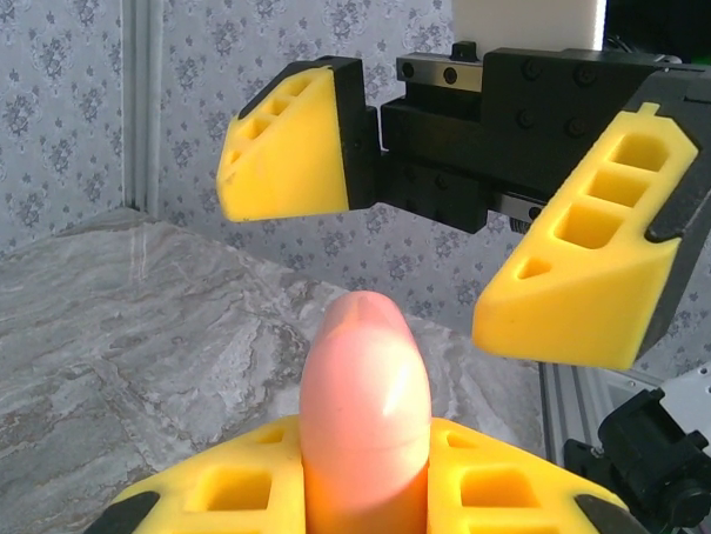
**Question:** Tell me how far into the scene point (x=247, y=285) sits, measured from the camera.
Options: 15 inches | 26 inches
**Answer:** 26 inches

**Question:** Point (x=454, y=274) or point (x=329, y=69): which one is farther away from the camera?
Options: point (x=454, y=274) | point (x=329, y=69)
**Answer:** point (x=454, y=274)

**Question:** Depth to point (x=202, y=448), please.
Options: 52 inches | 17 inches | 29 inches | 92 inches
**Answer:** 17 inches

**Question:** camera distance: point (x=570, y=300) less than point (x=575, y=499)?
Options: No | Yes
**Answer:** No

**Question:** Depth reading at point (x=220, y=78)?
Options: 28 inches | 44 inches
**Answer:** 28 inches

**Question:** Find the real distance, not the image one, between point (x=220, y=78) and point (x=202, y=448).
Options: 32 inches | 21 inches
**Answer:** 21 inches

